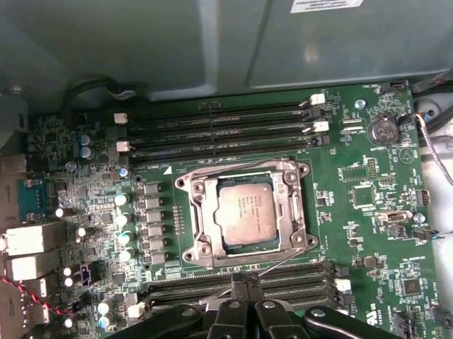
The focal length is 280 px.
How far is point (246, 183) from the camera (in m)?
0.21
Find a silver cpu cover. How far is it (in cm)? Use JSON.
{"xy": [291, 207], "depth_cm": 20.9}
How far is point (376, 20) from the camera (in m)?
0.13
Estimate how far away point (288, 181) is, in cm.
20.9
